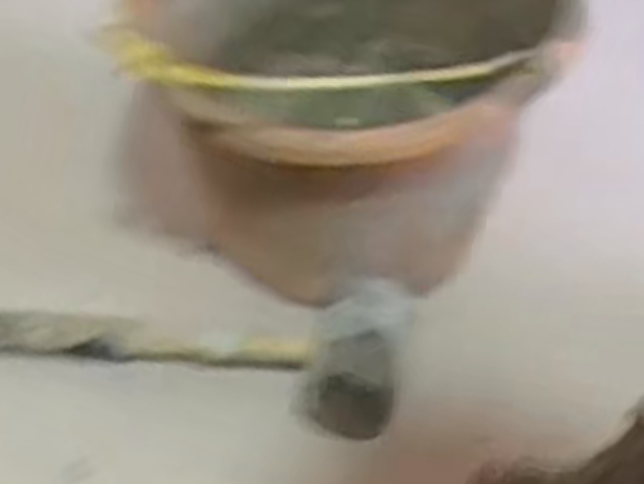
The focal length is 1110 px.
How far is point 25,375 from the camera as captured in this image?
684 millimetres

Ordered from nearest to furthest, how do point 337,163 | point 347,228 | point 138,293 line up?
point 337,163
point 347,228
point 138,293

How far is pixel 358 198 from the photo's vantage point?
2.022ft

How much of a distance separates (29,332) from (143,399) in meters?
0.082

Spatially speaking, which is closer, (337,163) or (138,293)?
(337,163)

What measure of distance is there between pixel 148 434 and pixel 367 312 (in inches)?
5.91

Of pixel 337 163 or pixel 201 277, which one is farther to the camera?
pixel 201 277

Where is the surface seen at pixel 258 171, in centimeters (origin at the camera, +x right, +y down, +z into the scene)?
(-3.4, -3.8, 60.1)

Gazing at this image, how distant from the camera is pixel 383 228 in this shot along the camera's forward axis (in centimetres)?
64.8

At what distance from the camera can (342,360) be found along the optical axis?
63.1 centimetres

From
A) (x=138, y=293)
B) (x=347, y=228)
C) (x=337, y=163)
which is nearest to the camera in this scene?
(x=337, y=163)

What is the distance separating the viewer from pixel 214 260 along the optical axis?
74.2cm

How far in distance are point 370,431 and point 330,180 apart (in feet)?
0.513

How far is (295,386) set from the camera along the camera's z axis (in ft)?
2.222

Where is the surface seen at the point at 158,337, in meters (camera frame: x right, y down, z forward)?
(-0.101, 0.059, 0.690)

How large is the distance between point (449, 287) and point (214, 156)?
197mm

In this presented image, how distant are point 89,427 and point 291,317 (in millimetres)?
146

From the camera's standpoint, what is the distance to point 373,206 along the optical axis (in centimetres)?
62.6

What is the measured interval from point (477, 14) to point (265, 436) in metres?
0.337

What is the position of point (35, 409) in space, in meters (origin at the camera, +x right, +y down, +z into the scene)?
(-0.171, 0.100, 0.671)

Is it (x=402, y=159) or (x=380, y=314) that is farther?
(x=380, y=314)

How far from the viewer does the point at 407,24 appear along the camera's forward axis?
804 mm

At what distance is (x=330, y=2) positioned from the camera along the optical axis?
79.6 centimetres
